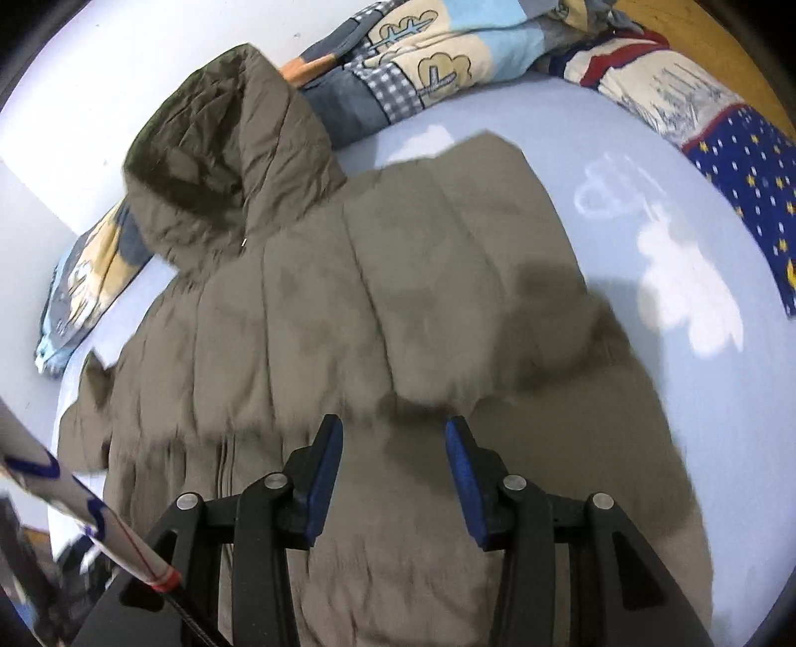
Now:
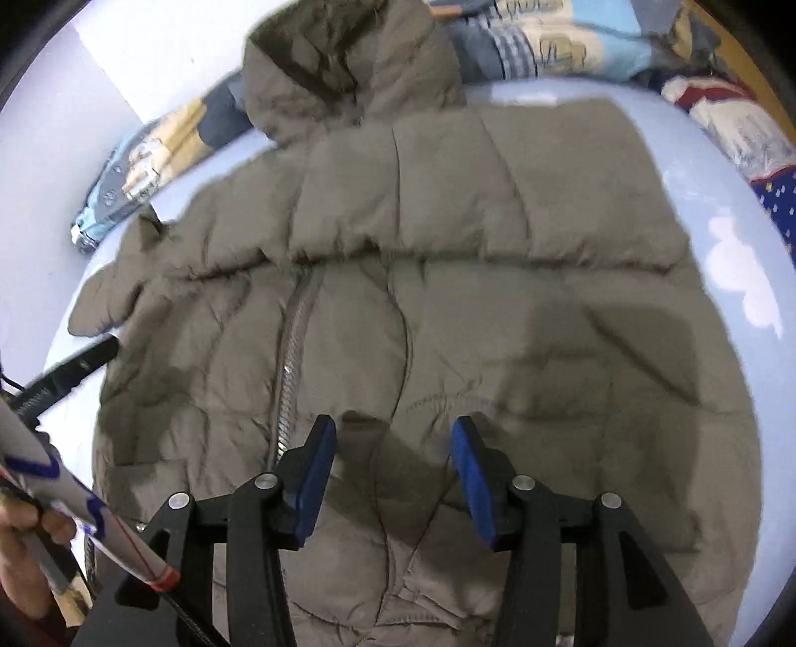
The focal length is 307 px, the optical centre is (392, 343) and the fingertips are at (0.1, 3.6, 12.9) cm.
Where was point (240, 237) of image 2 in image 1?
[161, 424]
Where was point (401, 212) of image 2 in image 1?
[272, 391]
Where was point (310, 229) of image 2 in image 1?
[208, 417]
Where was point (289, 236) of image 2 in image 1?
[194, 423]
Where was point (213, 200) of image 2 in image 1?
[133, 373]
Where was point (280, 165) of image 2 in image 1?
[176, 328]
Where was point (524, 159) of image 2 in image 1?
[387, 275]
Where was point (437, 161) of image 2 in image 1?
[300, 306]
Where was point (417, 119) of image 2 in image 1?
[284, 237]
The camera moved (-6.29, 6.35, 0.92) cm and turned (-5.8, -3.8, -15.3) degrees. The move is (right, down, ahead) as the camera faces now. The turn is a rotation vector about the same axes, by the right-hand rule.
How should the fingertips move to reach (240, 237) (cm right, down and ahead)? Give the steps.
Same point in image 1: (161, 424)
Lens distortion: too large to triangulate
Depth by eye ~ 17.5 cm
Right of the camera ~ -10.0 cm
Down from the camera ~ -6.9 cm
Offset = (right, down, depth) - fingertips = (-10.0, -6.9, 17.5) - (0.1, 3.6, 12.9) = (-10.1, -10.5, 4.6) cm
Between the fingers? no
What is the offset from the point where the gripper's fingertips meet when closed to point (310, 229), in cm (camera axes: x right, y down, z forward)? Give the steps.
Same point in image 1: (208, 417)
Lens distortion: too large to triangulate
Depth by eye ~ 16.4 cm
Right of the camera ~ -4.7 cm
Down from the camera ~ -6.5 cm
Offset = (right, down, depth) - fingertips = (-4.7, -6.5, 16.4) - (0.1, 3.6, 12.9) = (-4.8, -10.1, 3.5) cm
Between the fingers? no
